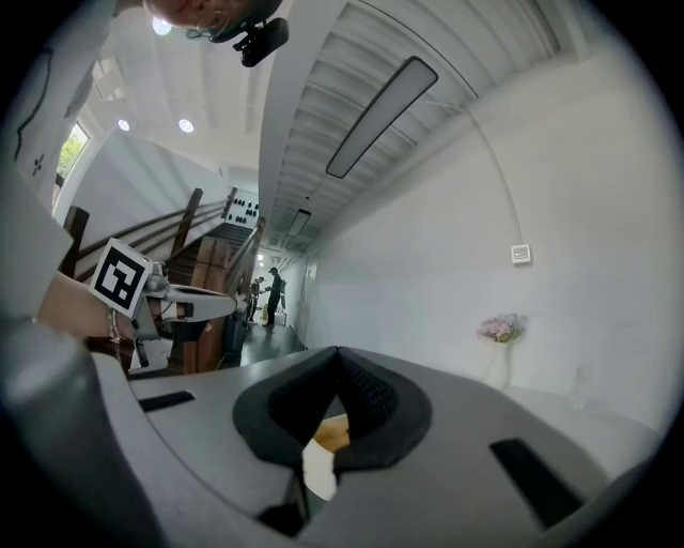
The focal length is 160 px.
| the surface at [367, 240]/the surface at [356, 345] farther from lens | The surface at [367, 240]. |
| more distant of the surface at [479, 254] / the surface at [292, 136] | The surface at [292, 136]. |
| range to the surface at [383, 336] | 1.27 m. |
| the surface at [367, 254] depth from viewpoint | 1.79 m. |
| the surface at [252, 255] distance from viewpoint | 2.92 m. |
